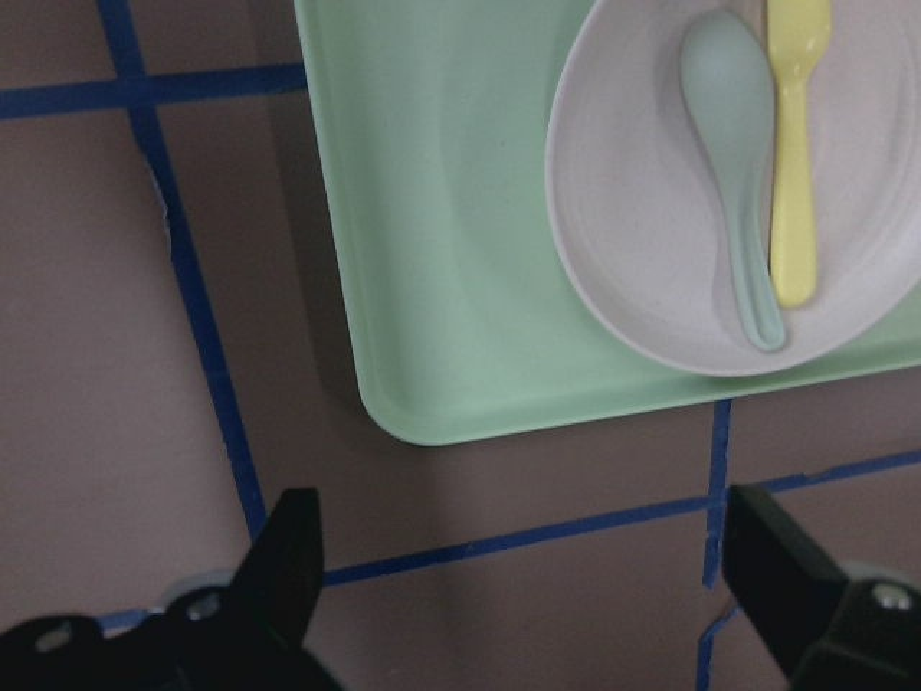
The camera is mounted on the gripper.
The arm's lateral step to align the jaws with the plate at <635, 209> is 58 mm to the right.
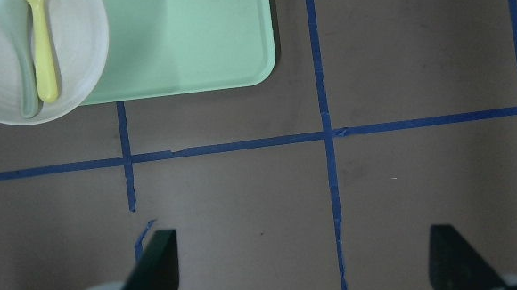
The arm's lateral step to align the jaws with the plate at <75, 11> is 251 mm to the left.
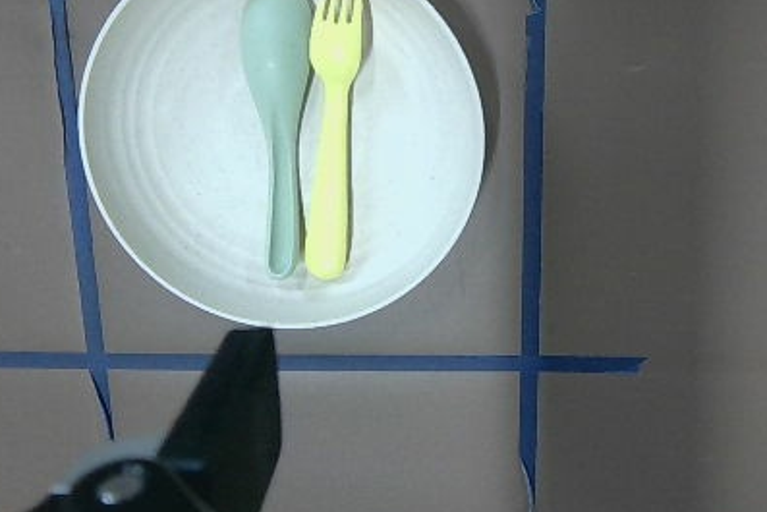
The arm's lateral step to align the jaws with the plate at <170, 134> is 178 mm to the left.
